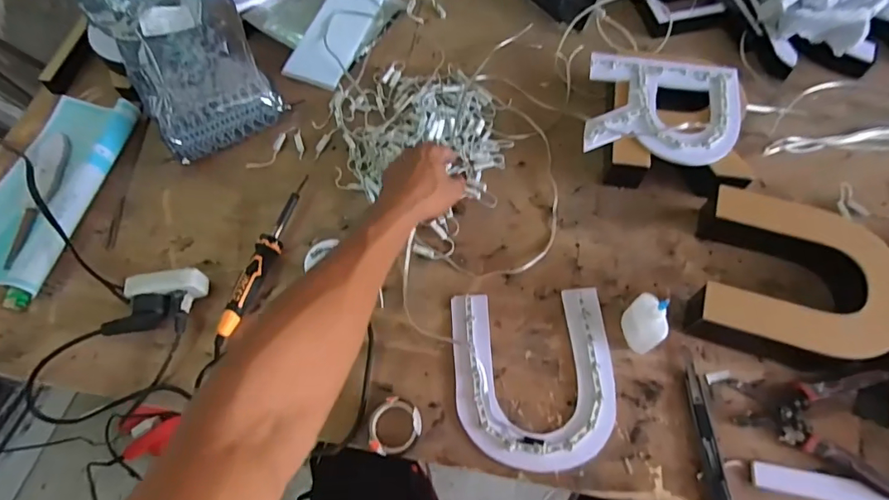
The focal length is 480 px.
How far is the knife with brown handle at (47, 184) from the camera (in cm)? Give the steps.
Edge pixels: (50, 134), (8, 269)
True size across the view: about 18.4 cm
Size in the image = sqrt((50 - 8)^2 + (269 - 134)^2) = 141 px
Depth = focal length * true size / size in the image = 480 * 18.4 / 141 = 62.6 cm
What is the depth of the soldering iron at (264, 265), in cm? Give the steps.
Edge pixels: (305, 176), (213, 360)
True size across the view: about 24.3 cm
Size in the image = sqrt((305 - 213)^2 + (360 - 176)^2) = 206 px
Depth = focal length * true size / size in the image = 480 * 24.3 / 206 = 56.6 cm
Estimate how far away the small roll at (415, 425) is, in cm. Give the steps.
Edge pixels: (395, 395), (395, 455)
True size across the view: about 6.0 cm
Size in the image = 455 - 395 = 60 px
Depth = focal length * true size / size in the image = 480 * 6.0 / 60 = 48.0 cm
